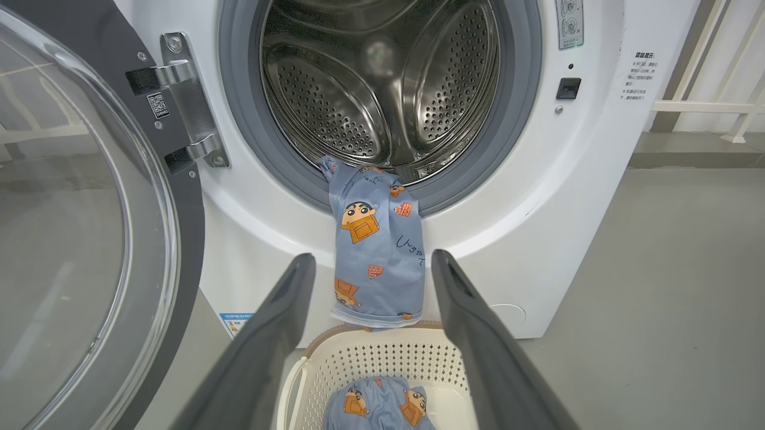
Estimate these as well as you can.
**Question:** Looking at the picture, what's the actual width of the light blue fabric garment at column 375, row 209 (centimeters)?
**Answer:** Something like 11.2 centimeters.

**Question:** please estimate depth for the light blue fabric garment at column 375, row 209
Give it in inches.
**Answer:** 14.3 inches.

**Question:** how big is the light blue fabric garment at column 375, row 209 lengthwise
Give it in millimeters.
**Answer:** Maybe 223 millimeters.

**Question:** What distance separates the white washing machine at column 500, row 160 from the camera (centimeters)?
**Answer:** 34.9 centimeters.

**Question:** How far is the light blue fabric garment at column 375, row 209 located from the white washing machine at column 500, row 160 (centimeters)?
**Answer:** Around 16.1 centimeters.

